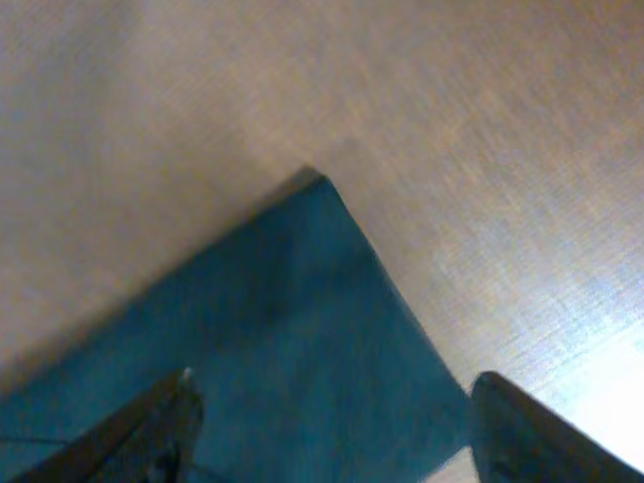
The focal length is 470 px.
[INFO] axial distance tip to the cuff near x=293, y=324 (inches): 3
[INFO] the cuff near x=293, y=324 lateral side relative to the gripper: left
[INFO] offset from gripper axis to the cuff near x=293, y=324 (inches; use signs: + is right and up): -1, -2
